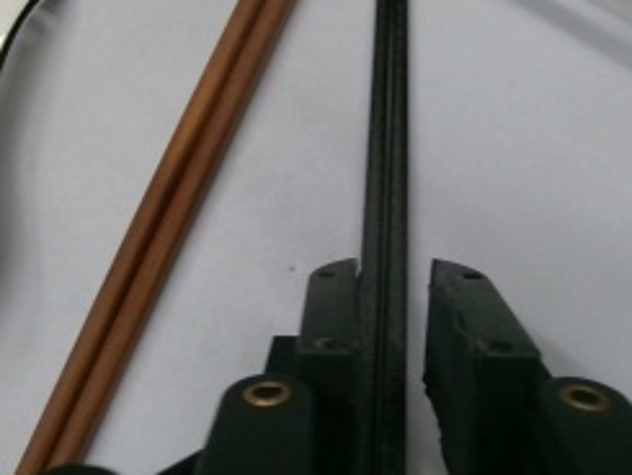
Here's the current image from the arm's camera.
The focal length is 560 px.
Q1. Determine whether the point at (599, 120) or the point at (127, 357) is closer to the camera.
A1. The point at (127, 357)

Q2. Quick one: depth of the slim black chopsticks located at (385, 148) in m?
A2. 0.150 metres

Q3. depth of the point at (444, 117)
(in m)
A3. 0.155 metres

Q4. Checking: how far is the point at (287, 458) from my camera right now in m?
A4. 0.058 metres

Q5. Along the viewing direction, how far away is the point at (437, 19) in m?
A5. 0.171 metres

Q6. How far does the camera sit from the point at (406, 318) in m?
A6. 0.111 metres

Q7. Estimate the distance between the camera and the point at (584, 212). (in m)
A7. 0.139 metres

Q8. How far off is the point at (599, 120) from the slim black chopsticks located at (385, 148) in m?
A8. 0.061 metres

